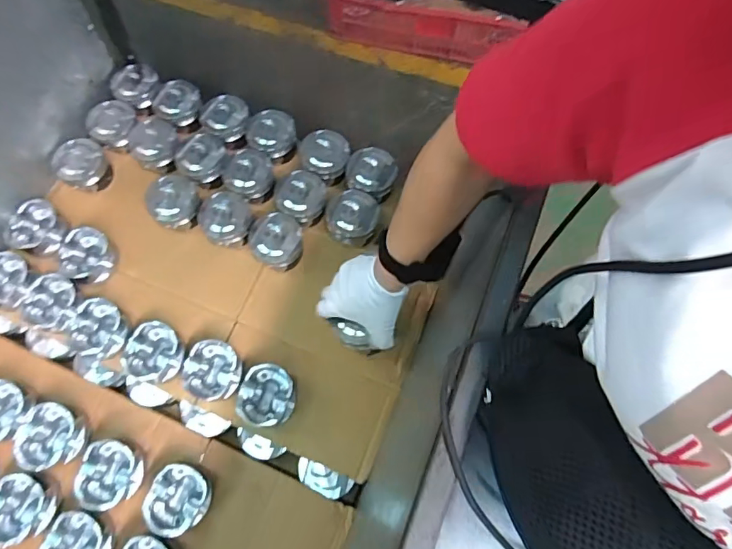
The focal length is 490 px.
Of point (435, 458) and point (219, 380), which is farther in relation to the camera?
point (219, 380)

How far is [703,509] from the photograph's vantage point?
22.9cm

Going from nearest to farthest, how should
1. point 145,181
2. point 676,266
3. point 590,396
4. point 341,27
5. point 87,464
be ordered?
point 676,266 < point 590,396 < point 87,464 < point 145,181 < point 341,27

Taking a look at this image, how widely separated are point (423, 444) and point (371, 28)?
103.4 centimetres

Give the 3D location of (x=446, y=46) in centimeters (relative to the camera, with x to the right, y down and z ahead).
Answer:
(19.8, -57.1, 125.4)

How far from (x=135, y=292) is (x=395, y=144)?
2.428 ft

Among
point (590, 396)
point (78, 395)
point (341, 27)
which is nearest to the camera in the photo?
point (590, 396)

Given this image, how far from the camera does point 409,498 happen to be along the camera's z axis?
2.258 ft

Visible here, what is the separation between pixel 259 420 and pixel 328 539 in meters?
0.183

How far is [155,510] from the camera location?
2.074 ft

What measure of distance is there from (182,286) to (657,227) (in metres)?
0.706

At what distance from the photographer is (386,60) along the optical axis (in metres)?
1.305

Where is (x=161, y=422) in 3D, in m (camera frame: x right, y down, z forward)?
(-0.304, 0.219, 0.702)

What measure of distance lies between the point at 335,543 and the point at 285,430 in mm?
162

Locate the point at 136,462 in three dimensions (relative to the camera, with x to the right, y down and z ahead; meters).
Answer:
(-0.318, 0.260, 0.651)

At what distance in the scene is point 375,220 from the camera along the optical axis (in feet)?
2.571

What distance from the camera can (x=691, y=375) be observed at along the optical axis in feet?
0.696

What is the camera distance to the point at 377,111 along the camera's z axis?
122.4cm

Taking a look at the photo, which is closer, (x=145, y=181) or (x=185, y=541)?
(x=185, y=541)

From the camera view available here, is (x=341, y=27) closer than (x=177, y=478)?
No

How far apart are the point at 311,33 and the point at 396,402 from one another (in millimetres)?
1024

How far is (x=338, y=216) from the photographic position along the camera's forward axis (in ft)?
2.599

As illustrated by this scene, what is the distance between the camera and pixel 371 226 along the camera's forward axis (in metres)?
0.784
